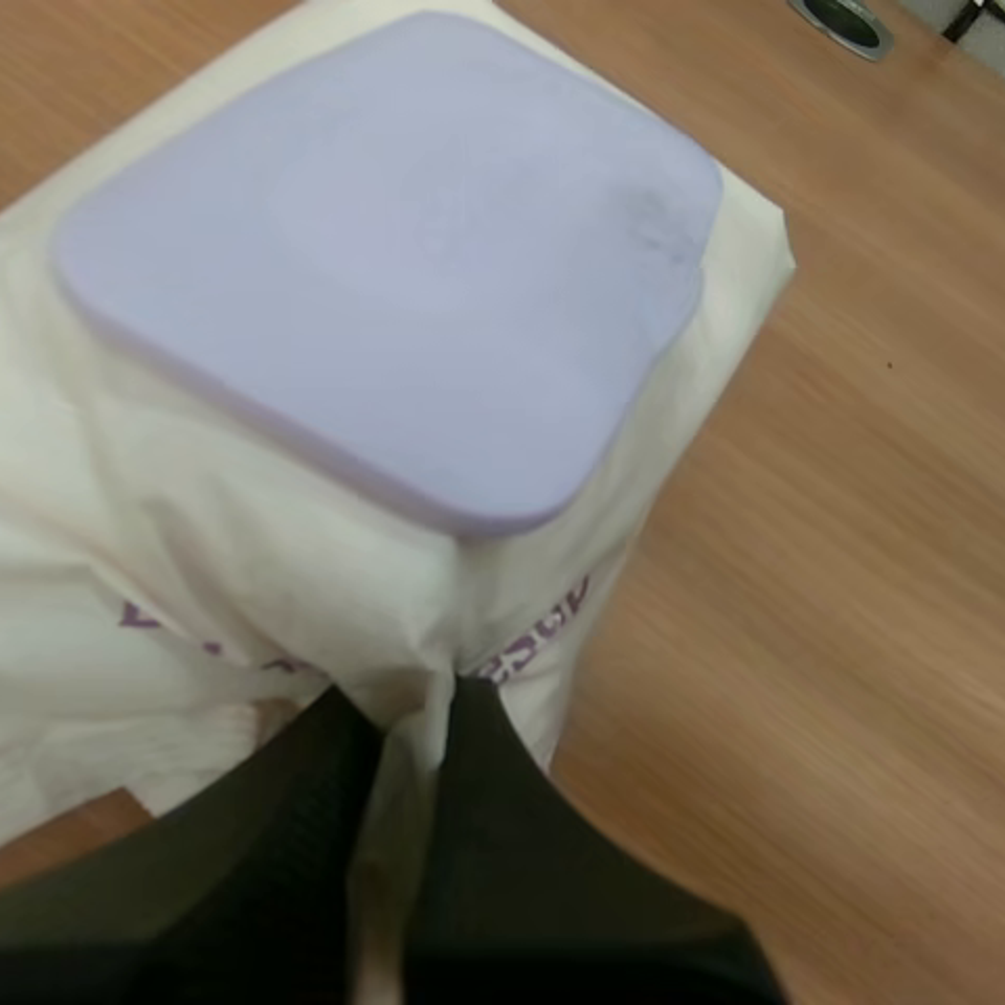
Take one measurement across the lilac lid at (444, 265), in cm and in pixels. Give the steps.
Real size ≈ 7.1 cm
Edge pixels: (204, 120), (639, 384)
Apparent size = √((639 − 204)² + (384 − 120)²) = 509 px
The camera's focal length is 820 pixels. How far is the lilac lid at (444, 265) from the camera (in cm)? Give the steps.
Depth = focal length × real size / apparent size = 820 × 7.1 / 509 = 11.4 cm
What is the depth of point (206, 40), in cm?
24.6
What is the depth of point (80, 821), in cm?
12.6
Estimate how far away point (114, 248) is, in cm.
9.6
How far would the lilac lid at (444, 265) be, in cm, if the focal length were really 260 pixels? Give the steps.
Depth = focal length × real size / apparent size = 260 × 7.1 / 509 = 3.6 cm
